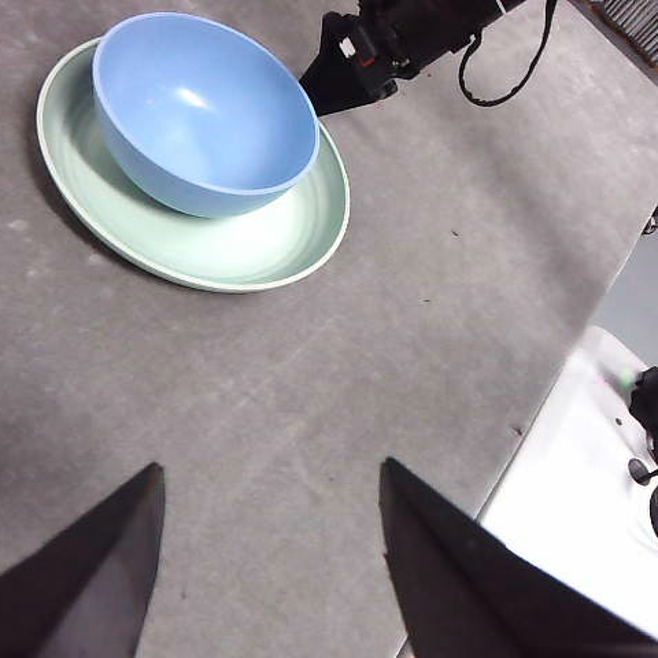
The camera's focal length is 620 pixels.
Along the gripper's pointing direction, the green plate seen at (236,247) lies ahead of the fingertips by 0.276 m.
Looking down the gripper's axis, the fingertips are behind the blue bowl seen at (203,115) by 0.341 m.
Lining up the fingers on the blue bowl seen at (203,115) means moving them 0.049 m to the left and 0.059 m up.
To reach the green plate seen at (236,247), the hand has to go left.
